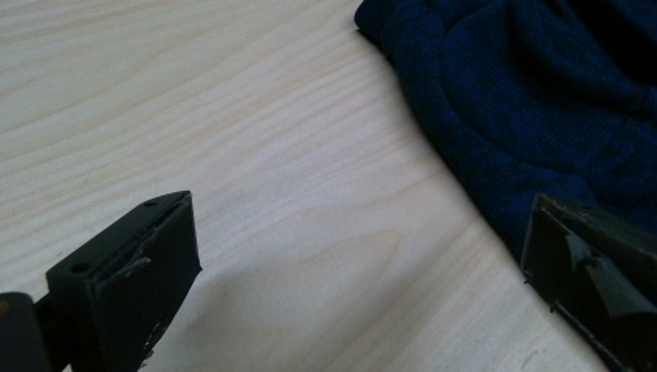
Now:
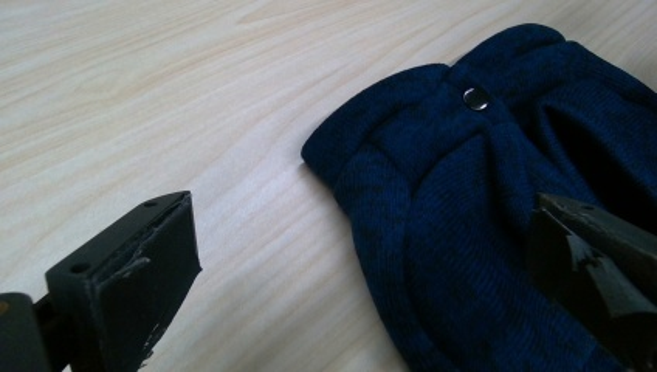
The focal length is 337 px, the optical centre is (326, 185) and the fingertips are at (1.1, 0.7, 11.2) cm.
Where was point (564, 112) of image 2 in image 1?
out of view
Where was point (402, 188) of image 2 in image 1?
[438, 19]
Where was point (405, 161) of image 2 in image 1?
[440, 4]
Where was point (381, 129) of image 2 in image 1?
out of view
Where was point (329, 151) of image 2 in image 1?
[378, 6]
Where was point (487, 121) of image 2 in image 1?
out of view
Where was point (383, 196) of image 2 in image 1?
[423, 22]
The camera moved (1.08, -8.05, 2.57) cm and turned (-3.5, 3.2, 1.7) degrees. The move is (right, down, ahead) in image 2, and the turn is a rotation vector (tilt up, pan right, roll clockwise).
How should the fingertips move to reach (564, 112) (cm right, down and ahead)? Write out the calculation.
Same point in image 1: out of view, so can't triangulate
Depth ≈ 14.8 cm
Right of the camera = (x − centre x) × depth / focal length = (564 − 326) × 14.8 / 337 = 10.5 cm
Down from the camera = (y − centre y) × depth / focal length = (112 − 185) × 14.8 / 337 = -3.2 cm
From the fingertips = (right, down, depth) − fingertips = (10.5, -3.2, 14.8) − (1.1, 0.7, 11.2) = (9.4, -3.9, 3.6) cm
If I closed now, would that point be between the fingertips? no
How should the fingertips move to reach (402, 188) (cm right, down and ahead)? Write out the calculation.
Same point in image 1: (438, 19)
Lens distortion: small
Without the rotation = (438, 19) rotated by (3.5, -3.2, -1.7) degrees = (415, -7)
Parallax in y = -7 − 188 = -195 px
Pixels from centre = -7 − 185 = -192 px
Depth = (focal length × move down − pixels from centre × move ahead) / parallax = (337 × (-8.05) − (-192) × 2.57) / (-195) = (-2712.85 − (-493.44)) / (-195) = -2219.41 / (-195) = 11.4 cm
Right of the camera = (x − centre x) × depth / focal length = (402 − 326) × 11.4 / 337 = 2.6 cm
Down from the camera = (y − centre y) × depth / focal length = (188 − 185) × 11.4 / 337 = 0.1 cm
From the fingertips = (right, down, depth) − fingertips = (2.6, 0.1, 11.4) − (1.1, 0.7, 11.2) = (1.5, -0.6, 0.2) cm
If I closed now, would that point be between the fingertips? yes
